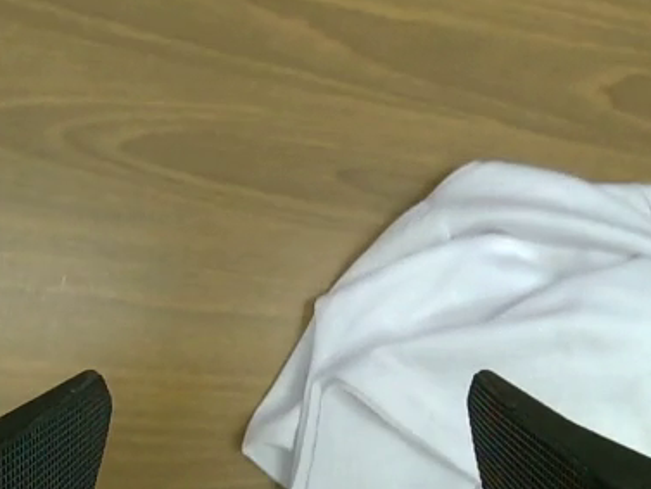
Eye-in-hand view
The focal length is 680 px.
1. Guess how far pixel [568, 113] is from the lens. Round it. Spell it out.
thirty-five centimetres
2. Camera-to-pixel [536, 213] range? Round it. Spell it out.
thirty-one centimetres
3. For pixel [465, 6] and pixel [208, 201], which is farther from the camera?
pixel [465, 6]
4. Quick check: how far is pixel [461, 425] from pixel [465, 6]? Round it. Spell it out.
twenty centimetres
5. Can you tell how far pixel [461, 425] is from the camera? Round it. Spell it out.
twenty-nine centimetres
6. Tell me how far into the scene pixel [603, 208] sits, measured from the camera. Round it. Spell it out.
thirty-two centimetres
7. What's the depth of pixel [482, 230] in this frame? Round it. Spell it out.
thirty centimetres
